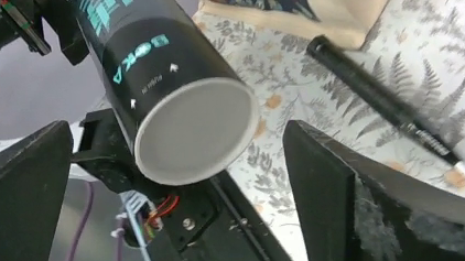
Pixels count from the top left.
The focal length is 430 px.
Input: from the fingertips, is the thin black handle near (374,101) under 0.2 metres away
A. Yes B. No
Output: B.
